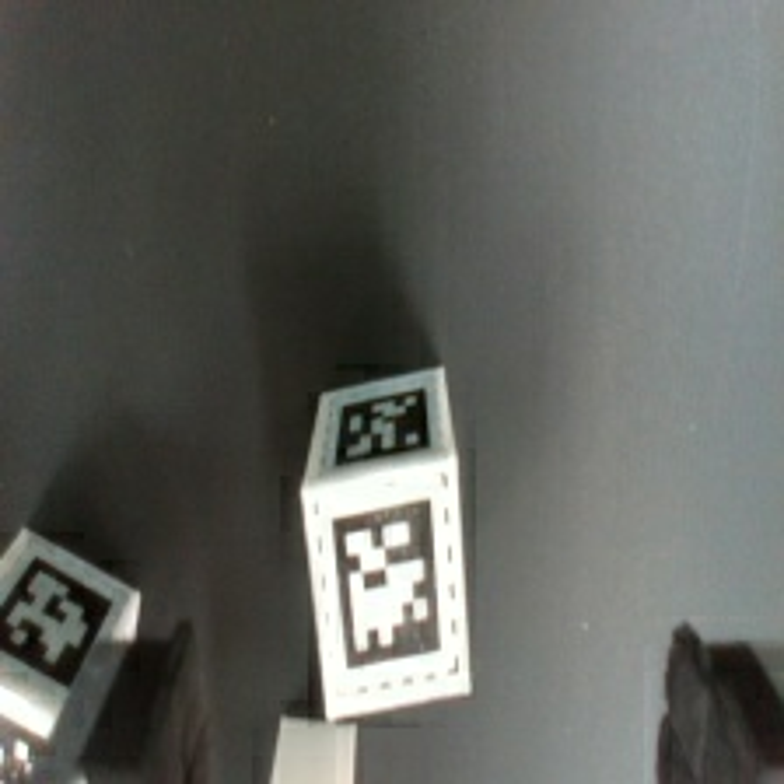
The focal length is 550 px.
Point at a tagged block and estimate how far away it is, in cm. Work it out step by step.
Position in the image: (379, 488)
Endpoints: (308, 552), (461, 535)
Apparent span = √((461 - 308)² + (552 - 535)²) = 154 px
Actual span ≈ 3.0 cm
Depth = focal length × actual span / apparent span = 550 × 3.0 / 154 = 10.7 cm
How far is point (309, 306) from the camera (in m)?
0.131
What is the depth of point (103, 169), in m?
0.125
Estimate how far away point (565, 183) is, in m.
0.126
